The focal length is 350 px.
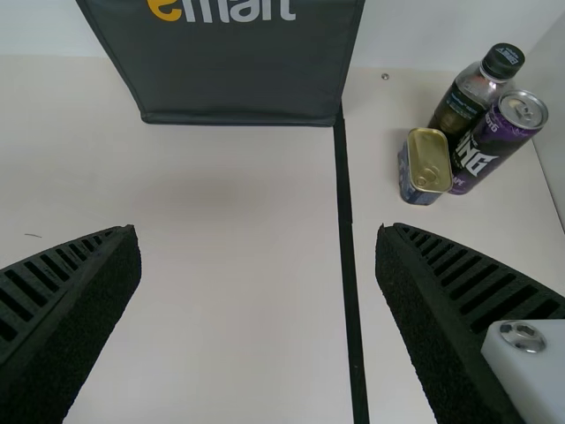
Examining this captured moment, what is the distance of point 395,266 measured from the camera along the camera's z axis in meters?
0.099

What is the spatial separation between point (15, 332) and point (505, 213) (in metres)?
0.562

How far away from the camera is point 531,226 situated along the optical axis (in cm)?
48.4

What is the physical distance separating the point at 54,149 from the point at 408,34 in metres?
0.560

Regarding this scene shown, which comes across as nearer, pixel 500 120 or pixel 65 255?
pixel 65 255

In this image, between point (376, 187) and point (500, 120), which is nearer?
point (500, 120)

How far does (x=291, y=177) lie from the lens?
0.495 meters

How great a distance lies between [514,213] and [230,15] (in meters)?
0.456

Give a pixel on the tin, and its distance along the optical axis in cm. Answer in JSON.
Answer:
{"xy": [430, 167], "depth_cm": 46.0}

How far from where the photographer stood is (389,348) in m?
0.405

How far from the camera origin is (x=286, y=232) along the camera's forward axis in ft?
1.509

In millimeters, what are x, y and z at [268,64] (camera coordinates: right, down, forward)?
(-18, -179, 422)

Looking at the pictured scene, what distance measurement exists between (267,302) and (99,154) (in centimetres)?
32.2

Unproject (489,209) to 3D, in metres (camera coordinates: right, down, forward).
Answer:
(0.294, -0.002, 0.491)

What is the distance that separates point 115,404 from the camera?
0.368m

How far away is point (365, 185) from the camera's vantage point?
1.629 feet

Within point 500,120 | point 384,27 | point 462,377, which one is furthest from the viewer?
point 384,27

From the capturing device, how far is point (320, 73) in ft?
1.445
